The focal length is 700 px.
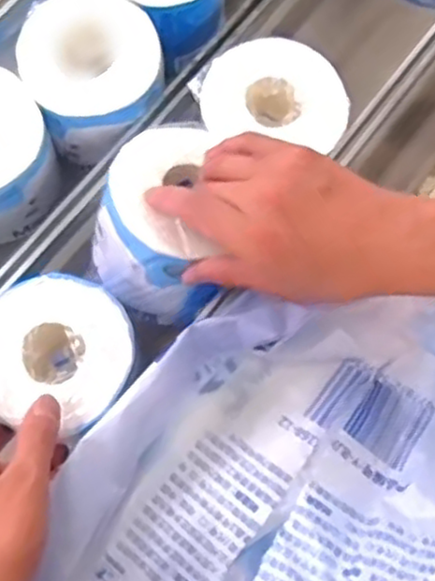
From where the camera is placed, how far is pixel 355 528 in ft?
1.388

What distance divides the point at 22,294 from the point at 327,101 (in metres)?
0.272

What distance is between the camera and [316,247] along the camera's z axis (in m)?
0.399

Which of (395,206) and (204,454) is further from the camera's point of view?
(204,454)

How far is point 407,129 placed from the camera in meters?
0.660

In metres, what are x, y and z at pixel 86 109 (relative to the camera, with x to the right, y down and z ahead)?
(-0.101, -0.140, 0.533)

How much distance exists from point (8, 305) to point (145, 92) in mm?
195

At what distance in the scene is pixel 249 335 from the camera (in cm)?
43.5

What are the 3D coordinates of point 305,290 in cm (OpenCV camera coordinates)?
(5.1, -0.1, 40.9)

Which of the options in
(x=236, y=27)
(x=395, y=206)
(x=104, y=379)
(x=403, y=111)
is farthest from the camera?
(x=403, y=111)

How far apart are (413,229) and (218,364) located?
15.4cm

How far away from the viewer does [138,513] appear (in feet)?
1.450

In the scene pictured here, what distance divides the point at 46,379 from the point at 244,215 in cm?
18.7

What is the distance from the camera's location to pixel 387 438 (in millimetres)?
455

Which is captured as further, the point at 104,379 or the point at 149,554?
the point at 104,379

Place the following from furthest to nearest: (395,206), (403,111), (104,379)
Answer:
(403,111) > (104,379) > (395,206)

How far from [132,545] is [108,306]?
0.515ft

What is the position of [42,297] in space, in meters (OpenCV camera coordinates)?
(-0.124, 0.005, 0.492)

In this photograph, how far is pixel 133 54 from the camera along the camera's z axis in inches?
21.09

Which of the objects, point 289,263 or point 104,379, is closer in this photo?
point 289,263

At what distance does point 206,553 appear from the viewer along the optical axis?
433 mm

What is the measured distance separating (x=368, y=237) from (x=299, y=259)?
4.0 centimetres

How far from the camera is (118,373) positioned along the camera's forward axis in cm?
48.5
